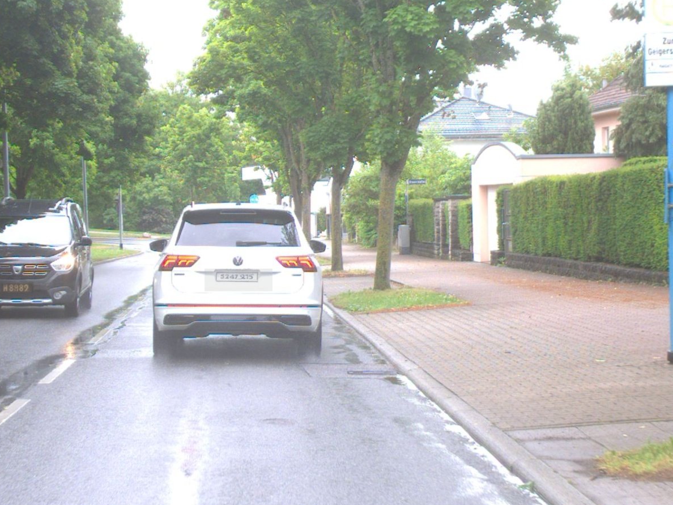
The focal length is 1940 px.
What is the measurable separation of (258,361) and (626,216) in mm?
19014

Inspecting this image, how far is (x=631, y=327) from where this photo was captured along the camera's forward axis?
2219 centimetres

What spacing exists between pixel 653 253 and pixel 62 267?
37.7ft

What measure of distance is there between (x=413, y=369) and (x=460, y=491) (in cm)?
870

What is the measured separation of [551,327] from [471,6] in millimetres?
11219

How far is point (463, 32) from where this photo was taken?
3417 cm

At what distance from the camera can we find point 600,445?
12338 mm

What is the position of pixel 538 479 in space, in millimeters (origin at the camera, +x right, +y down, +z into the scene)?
(1175, 1310, 11354)

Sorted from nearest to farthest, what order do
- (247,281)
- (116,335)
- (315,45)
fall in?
(247,281) → (116,335) → (315,45)

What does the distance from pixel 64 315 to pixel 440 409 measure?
13814mm

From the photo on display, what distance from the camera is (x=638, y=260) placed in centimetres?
3686

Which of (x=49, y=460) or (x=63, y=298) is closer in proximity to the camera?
(x=49, y=460)

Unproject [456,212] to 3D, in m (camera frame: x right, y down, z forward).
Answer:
(4.20, -1.38, 67.86)

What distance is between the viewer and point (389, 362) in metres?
20.2

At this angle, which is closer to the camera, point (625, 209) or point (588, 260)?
point (625, 209)

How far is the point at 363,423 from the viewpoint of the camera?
14.2 m

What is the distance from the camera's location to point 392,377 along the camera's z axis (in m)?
18.3

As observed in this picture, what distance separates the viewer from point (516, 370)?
1788 cm

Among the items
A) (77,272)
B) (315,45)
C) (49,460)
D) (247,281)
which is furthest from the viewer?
(315,45)

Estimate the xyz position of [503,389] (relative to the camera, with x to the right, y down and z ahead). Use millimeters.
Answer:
(1377, 1120, 16017)

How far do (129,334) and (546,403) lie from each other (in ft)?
33.5

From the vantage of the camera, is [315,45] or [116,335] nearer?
[116,335]

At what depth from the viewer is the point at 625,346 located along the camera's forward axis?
19484 mm
